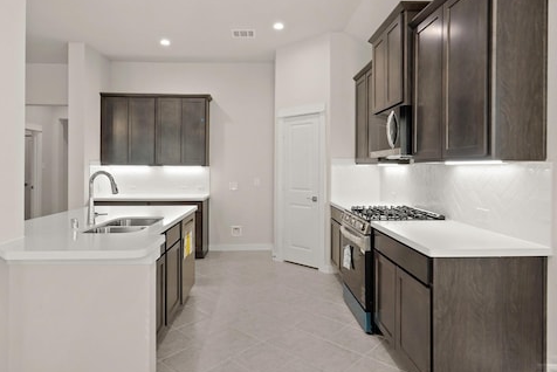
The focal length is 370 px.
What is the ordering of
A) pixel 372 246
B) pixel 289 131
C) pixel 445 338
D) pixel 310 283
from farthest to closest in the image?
pixel 289 131 → pixel 310 283 → pixel 372 246 → pixel 445 338

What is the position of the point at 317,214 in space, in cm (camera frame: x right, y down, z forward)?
(53, 38, 497)

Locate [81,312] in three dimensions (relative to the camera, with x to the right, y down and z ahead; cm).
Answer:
(-111, 71, 207)

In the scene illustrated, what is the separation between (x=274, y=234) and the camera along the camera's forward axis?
226 inches

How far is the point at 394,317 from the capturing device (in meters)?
2.50

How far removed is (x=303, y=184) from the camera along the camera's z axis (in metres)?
5.16

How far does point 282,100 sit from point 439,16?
3199mm

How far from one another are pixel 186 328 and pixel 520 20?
3166mm

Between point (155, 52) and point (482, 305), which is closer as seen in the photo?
point (482, 305)

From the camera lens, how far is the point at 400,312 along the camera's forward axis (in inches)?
94.4

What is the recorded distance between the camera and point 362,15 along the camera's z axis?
4.18 meters

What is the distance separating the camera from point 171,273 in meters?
2.94

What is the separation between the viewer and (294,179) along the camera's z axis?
5294 mm

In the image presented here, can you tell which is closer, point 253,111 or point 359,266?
point 359,266

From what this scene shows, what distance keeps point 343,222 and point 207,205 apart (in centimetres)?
266

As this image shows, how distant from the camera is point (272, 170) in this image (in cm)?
614

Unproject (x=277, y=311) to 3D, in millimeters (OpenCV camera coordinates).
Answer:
(-8, 1191, 3503)

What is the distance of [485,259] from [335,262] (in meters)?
2.62

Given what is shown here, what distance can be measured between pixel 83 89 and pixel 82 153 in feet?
3.01

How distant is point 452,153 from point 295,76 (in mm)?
3374

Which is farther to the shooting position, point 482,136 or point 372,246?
point 372,246

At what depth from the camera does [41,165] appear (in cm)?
713

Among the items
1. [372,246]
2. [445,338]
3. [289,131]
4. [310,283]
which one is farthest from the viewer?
[289,131]
